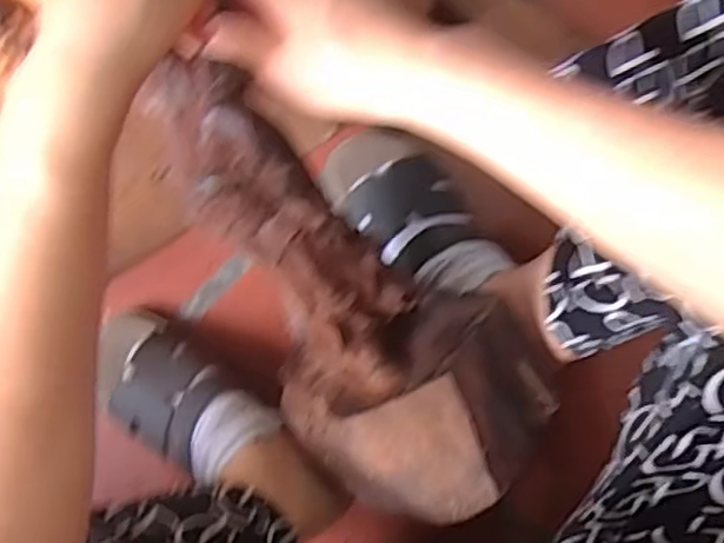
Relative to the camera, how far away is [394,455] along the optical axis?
45.4cm

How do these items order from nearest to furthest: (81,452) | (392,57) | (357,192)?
1. (81,452)
2. (392,57)
3. (357,192)

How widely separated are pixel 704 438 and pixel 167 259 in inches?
17.27

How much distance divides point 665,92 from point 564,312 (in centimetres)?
14.1

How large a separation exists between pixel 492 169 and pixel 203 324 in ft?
1.262

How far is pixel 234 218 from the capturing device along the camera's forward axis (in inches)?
16.25

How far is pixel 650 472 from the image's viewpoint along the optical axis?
1.259ft

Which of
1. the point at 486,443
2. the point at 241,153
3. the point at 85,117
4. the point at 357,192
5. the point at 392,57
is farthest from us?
the point at 357,192

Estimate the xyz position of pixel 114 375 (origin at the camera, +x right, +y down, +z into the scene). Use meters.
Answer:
(-0.210, 0.088, 0.600)

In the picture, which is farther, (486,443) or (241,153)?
(486,443)

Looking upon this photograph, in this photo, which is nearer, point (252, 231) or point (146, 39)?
point (146, 39)

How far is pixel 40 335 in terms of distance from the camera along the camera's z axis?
23.8cm

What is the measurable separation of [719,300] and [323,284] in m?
0.217

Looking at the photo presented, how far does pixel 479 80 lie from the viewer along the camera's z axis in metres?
0.296

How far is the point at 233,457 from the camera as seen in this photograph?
51.5cm

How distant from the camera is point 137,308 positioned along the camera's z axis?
2.044 feet

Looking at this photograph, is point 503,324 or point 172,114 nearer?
point 172,114

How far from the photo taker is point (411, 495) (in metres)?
0.460

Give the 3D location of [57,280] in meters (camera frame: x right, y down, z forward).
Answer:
(-0.106, 0.003, 0.244)

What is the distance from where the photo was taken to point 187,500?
18.87 inches

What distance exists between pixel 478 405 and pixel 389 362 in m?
0.060

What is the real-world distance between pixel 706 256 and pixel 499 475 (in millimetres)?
228

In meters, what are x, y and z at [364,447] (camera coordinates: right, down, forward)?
(0.001, 0.110, 0.457)
